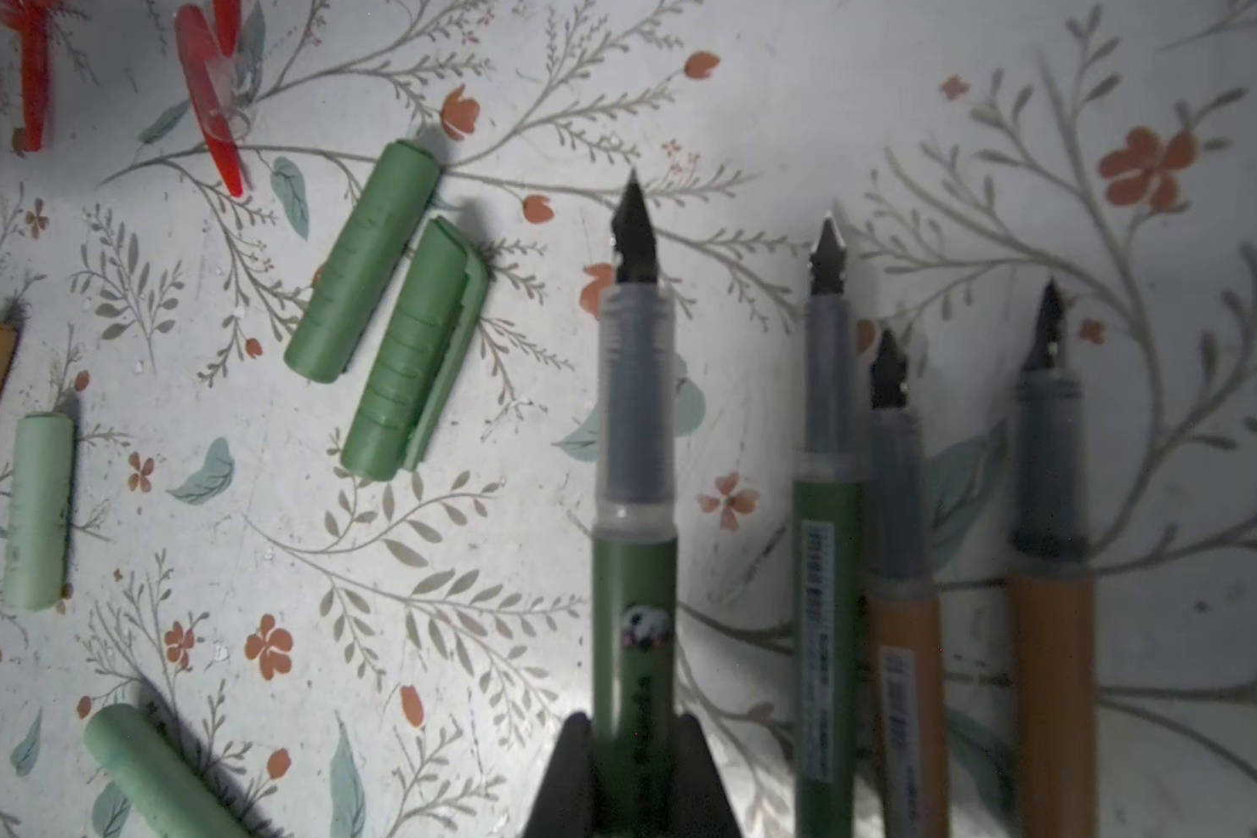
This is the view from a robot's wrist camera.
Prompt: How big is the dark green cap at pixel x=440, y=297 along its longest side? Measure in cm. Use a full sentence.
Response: The physical length of the dark green cap at pixel x=440, y=297 comes to roughly 5.5 cm.

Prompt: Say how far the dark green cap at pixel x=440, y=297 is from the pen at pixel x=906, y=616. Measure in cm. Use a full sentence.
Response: The straight-line distance between the dark green cap at pixel x=440, y=297 and the pen at pixel x=906, y=616 is 11.0 cm.

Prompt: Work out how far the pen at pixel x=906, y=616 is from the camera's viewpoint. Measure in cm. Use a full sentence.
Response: The pen at pixel x=906, y=616 is at a depth of 9.6 cm.

